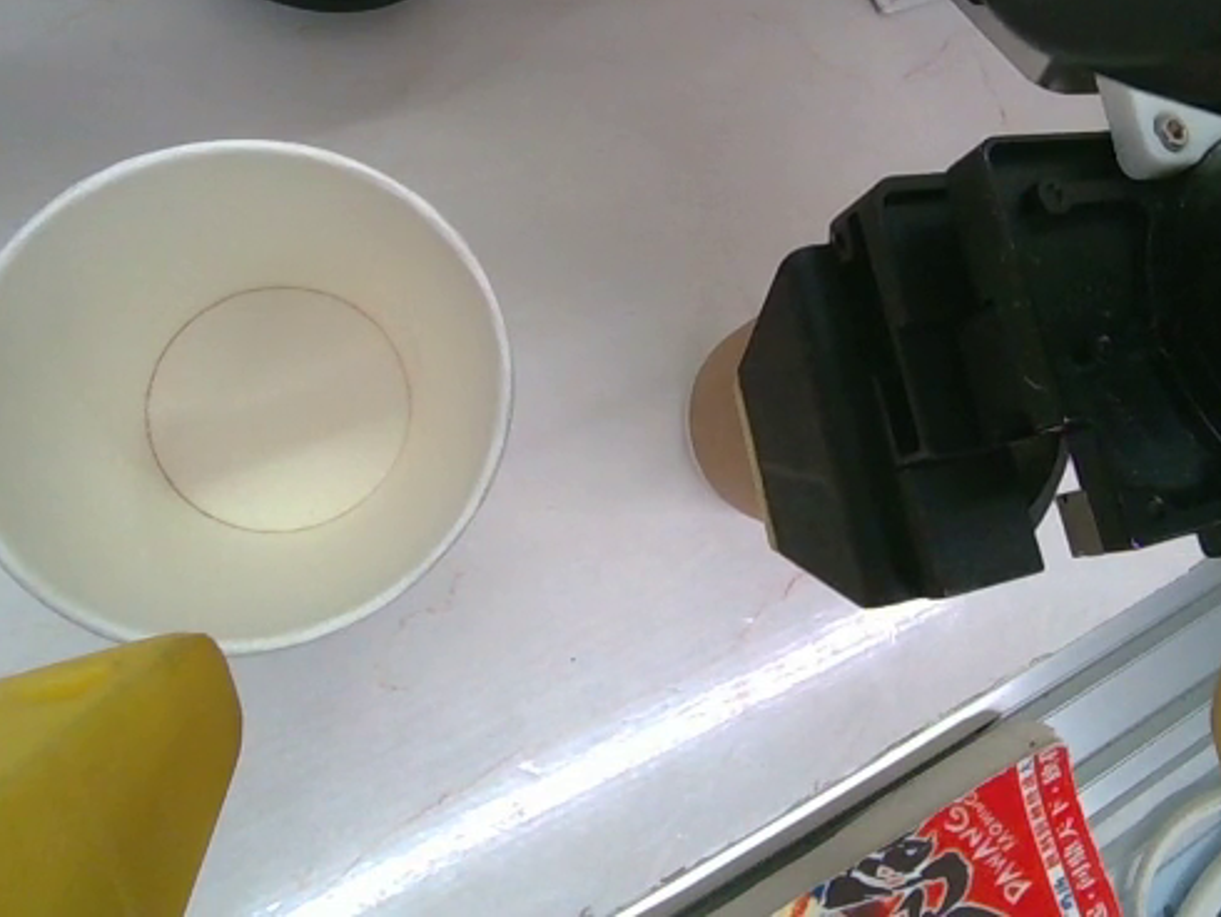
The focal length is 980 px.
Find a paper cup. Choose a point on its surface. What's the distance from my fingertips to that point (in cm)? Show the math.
Where the fingertips would meet: pixel (723, 682), depth ≈ 9.4 cm
Paper cup: pixel (232, 382), depth ≈ 24.6 cm
Forward = object depth - fingertip depth = 24.6 - 9.4 = 15.2 cm
Right of the fingertips ≈ -12.1 cm
Down from the fingertips ≈ -1.8 cm
Straight-line distance = √(forward² + right² + down²) = √(15.2² + (-12.1)² + (-1.8)²) = 19.5 cm
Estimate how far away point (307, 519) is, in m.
0.246
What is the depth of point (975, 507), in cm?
15.1
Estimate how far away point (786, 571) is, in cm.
32.0
